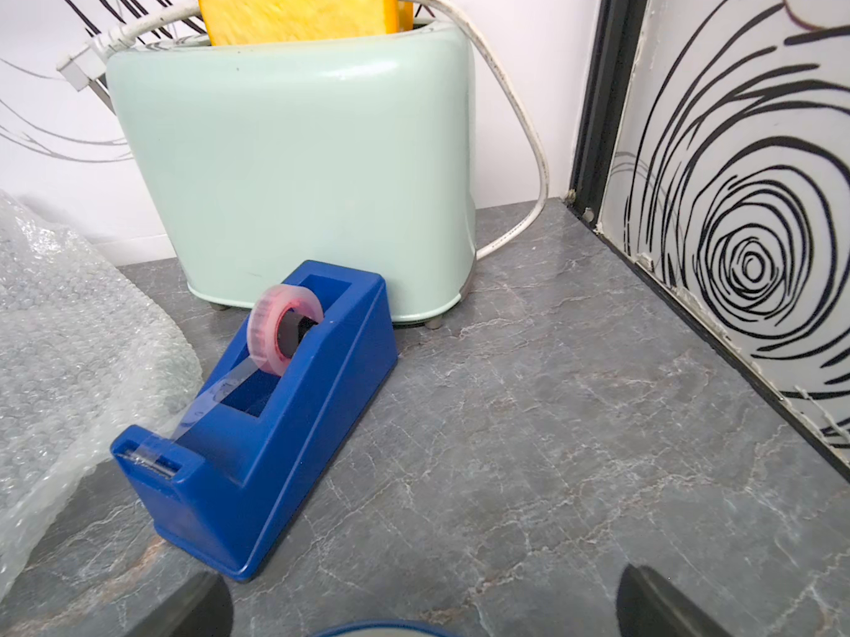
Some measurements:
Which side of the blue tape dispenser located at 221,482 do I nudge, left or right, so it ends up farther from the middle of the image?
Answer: right
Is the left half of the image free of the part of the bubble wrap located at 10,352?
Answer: no
